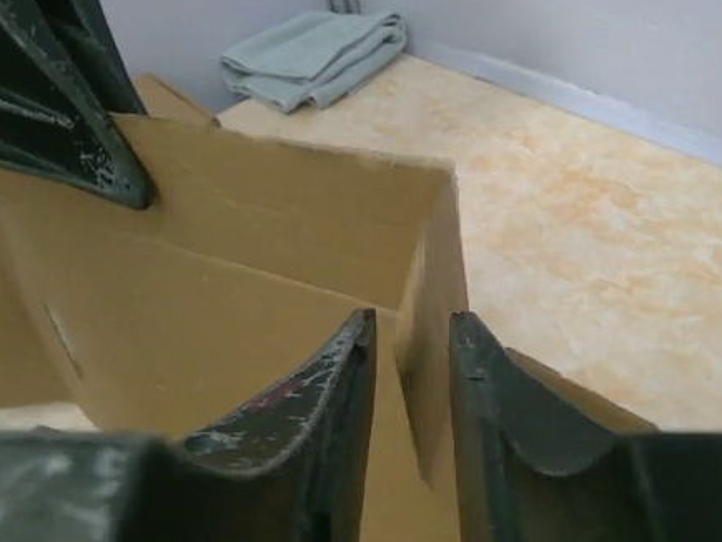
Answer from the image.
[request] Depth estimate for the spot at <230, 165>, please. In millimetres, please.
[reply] 220
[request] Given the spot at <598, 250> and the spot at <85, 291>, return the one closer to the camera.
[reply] spot at <85, 291>
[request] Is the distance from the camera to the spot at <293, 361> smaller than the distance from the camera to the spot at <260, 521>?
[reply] No
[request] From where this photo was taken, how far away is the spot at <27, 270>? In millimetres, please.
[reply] 326
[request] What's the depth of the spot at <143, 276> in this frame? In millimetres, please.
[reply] 276
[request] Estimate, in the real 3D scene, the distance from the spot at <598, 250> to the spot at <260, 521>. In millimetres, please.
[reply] 475
